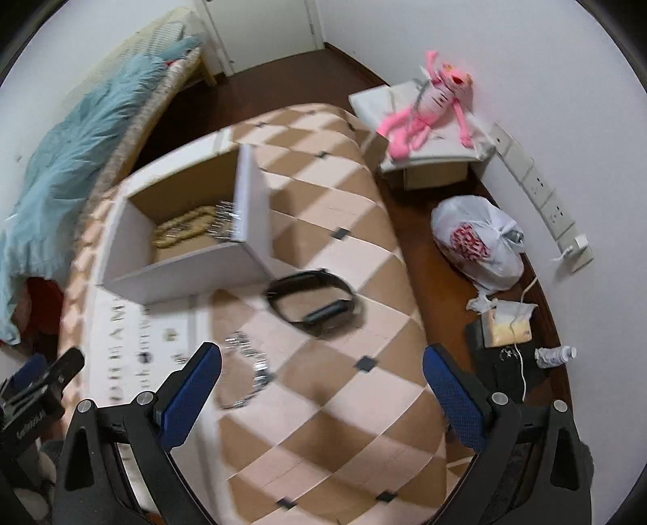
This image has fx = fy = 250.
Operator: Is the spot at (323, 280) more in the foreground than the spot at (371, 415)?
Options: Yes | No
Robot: No
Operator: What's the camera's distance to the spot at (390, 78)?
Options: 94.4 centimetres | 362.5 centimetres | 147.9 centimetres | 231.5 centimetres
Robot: 94.4 centimetres
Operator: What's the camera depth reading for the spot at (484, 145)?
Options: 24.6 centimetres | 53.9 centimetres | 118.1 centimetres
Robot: 53.9 centimetres
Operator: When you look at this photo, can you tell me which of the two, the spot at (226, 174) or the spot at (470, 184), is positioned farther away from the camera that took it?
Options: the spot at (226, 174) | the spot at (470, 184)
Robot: the spot at (470, 184)
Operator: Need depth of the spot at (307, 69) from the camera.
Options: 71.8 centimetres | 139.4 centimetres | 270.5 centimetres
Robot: 139.4 centimetres
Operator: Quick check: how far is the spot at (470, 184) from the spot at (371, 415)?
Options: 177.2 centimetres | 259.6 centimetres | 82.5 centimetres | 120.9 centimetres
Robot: 82.5 centimetres
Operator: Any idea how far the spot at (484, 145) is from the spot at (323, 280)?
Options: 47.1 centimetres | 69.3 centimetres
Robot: 69.3 centimetres
